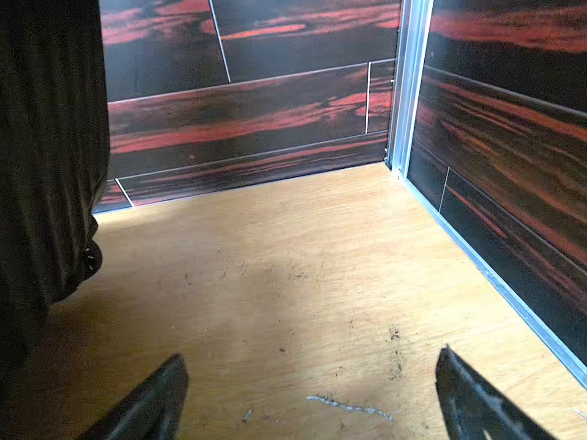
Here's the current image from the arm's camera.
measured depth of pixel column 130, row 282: 315 mm
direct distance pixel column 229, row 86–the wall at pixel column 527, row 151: 390 mm
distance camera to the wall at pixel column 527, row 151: 253 mm
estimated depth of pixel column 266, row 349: 232 mm
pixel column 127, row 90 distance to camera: 380 mm
